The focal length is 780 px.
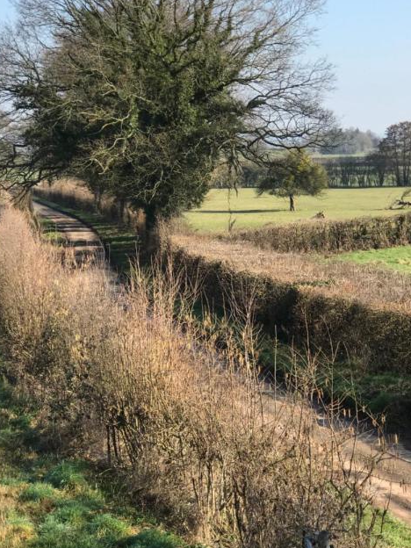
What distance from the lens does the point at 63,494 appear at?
9.15 m

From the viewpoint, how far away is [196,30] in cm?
3222

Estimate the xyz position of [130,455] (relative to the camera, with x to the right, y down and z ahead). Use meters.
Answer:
(-0.92, 2.21, 9.60)

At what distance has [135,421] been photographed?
954cm

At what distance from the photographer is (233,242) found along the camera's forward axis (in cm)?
2873

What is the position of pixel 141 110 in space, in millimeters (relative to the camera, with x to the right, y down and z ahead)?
(-2629, -6769, 32352)

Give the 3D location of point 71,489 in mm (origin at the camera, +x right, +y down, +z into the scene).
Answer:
(-1589, 2559, 9356)

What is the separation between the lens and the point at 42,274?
1520 centimetres

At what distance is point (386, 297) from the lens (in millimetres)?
14845

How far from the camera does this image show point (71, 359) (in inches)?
449

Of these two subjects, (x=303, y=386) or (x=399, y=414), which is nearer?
(x=303, y=386)

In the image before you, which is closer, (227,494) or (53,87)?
(227,494)

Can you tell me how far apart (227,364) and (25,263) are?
9.39 meters

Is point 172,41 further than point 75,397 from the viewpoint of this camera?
Yes

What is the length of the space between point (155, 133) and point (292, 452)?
27.4 metres

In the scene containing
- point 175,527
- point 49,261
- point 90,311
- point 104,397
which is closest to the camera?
point 175,527

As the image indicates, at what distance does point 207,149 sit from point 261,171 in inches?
231

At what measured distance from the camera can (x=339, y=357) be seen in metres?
15.0

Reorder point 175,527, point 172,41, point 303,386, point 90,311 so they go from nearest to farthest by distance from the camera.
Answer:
1. point 303,386
2. point 175,527
3. point 90,311
4. point 172,41

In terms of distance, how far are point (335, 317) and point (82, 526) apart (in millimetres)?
7973

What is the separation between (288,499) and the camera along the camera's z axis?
5.86 metres

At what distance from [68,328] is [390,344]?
5567 millimetres

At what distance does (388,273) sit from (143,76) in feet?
55.3
